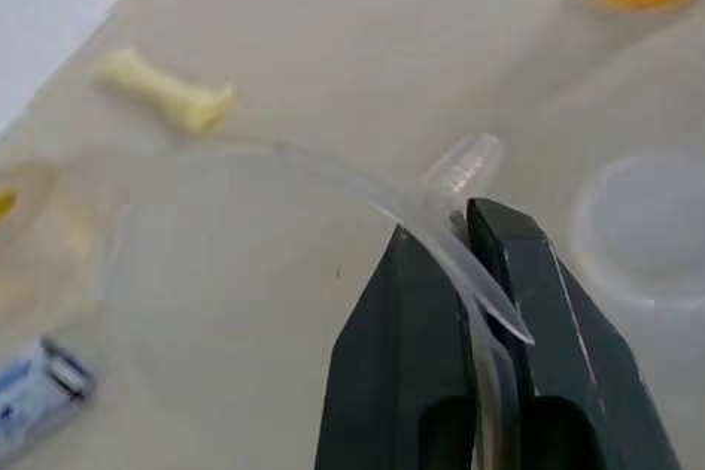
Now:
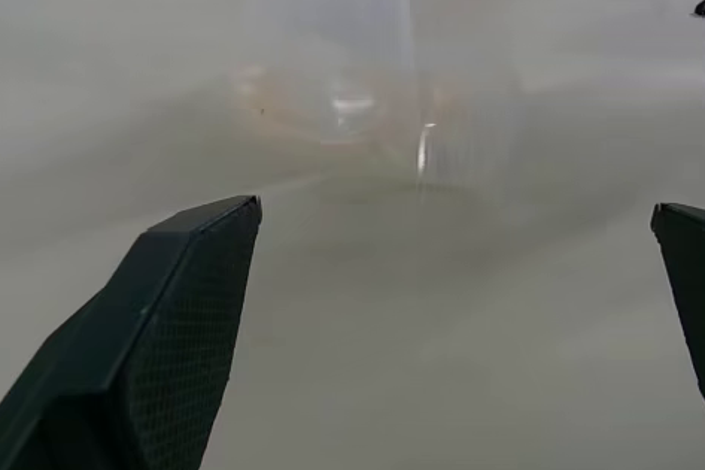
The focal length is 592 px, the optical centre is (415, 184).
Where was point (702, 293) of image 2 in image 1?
on the gripper
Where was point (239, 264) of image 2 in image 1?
on the gripper
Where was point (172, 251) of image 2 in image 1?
on the gripper
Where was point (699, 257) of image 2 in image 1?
on the gripper
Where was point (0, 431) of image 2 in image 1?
on the gripper
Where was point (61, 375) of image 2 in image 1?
on the gripper
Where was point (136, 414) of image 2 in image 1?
on the gripper
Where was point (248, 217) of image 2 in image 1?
on the gripper
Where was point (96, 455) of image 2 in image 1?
on the gripper
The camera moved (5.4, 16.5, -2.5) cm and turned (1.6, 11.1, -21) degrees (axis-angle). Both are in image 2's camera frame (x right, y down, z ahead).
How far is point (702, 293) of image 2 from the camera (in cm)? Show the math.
Match in image 1: it moves with the camera, so can't triangulate
Depth by eye ≈ 8.6 cm
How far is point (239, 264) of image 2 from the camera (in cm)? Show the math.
Match in image 1: it moves with the camera, so can't triangulate
Depth by eye ≈ 8.9 cm
